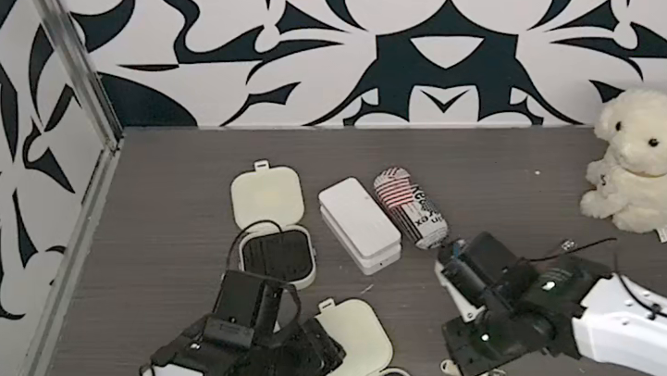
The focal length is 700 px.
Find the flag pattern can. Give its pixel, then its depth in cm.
(425, 223), 106.2 cm
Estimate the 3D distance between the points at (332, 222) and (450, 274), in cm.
40.5
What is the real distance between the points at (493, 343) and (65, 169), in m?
0.781
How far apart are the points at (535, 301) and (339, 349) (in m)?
0.334
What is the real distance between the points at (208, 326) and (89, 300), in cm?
46.6
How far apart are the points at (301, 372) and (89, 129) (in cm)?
71.0
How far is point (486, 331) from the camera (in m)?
0.724
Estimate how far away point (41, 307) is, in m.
1.066
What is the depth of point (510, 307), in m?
0.652
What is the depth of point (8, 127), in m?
0.980
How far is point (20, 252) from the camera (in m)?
1.008
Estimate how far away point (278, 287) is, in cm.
72.2
